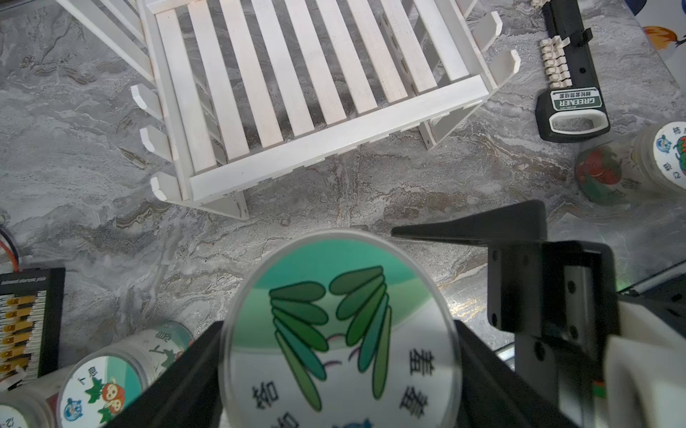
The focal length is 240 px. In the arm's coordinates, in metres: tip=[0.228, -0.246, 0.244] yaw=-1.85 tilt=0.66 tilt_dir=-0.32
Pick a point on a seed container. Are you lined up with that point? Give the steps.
Seed container: at (340, 345)
Going straight down, the gripper lands at: (338, 336)
Gap right in the image: about 0.000 m
Gap up in the image: about 0.002 m
Image right, in the arm's axes = (cos(yaw), sin(yaw)) = (cos(-1.85), sin(-1.85)) = (-0.276, -0.961)
Image up, in the arm's axes = (-sin(yaw), cos(yaw)) = (0.961, -0.276)
Move = gap right * image right + gap up * image up = 0.000 * (-0.276, -0.961) + 0.002 * (0.961, -0.276) = (0.002, -0.001) m
New position = tip + move = (0.228, -0.246) + (0.002, -0.001) = (0.230, -0.247) m
Length of the move = sqrt(0.002^2 + (-0.001)^2) = 0.002 m
Lined up (within 0.02 m)? 0.002 < 0.02, so yes
